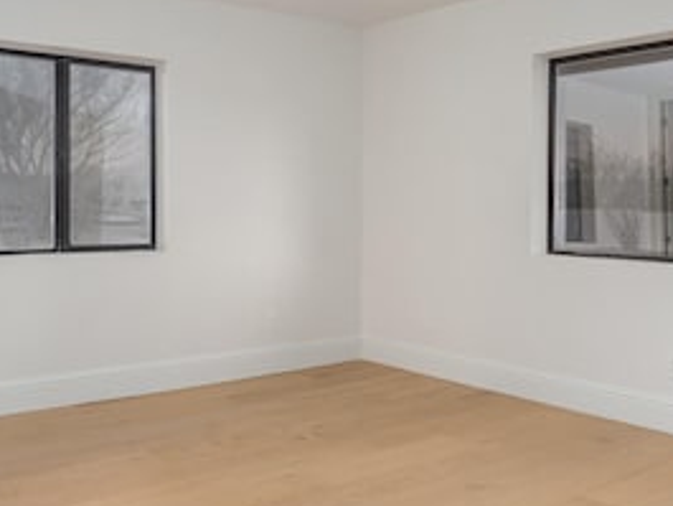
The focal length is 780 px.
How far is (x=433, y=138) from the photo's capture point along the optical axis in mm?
5113

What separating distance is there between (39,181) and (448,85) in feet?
8.49

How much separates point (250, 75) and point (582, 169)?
2.15m

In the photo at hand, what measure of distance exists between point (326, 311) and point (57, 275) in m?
1.93

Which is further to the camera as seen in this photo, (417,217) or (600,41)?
(417,217)

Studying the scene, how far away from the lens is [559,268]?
14.7ft

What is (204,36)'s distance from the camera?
476cm

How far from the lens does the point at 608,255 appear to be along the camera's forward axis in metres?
4.32

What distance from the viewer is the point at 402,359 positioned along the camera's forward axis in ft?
17.7

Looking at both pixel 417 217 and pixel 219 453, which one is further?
pixel 417 217

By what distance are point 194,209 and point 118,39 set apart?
1.12 metres

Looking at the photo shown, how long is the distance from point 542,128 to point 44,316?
3.03m

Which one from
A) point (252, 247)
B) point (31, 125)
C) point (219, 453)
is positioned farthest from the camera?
point (252, 247)

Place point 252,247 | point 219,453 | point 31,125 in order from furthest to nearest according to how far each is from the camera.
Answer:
point 252,247, point 31,125, point 219,453

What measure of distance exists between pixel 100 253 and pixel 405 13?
99.6 inches

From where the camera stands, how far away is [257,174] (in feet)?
16.7

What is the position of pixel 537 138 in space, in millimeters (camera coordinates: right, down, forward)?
(1159, -677, 4544)

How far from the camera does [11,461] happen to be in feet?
11.2

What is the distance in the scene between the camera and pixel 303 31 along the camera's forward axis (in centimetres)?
522

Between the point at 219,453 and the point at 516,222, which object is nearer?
the point at 219,453

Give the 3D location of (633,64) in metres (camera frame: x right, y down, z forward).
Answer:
(1.61, -1.04, 4.26)

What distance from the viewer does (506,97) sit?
4.65 m

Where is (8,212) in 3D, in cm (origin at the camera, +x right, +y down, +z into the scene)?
(-183, -23, 426)
